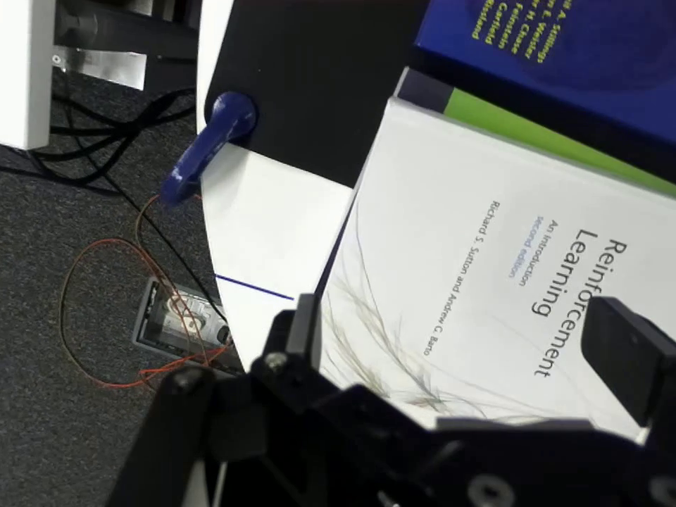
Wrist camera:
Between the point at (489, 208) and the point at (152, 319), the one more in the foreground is the point at (489, 208).
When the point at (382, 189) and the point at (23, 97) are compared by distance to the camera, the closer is the point at (382, 189).
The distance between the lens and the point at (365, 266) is 29.0cm.
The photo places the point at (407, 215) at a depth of 27.6cm.
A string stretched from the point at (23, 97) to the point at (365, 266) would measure 24.6cm.
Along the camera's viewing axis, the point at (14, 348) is 132.2cm out.
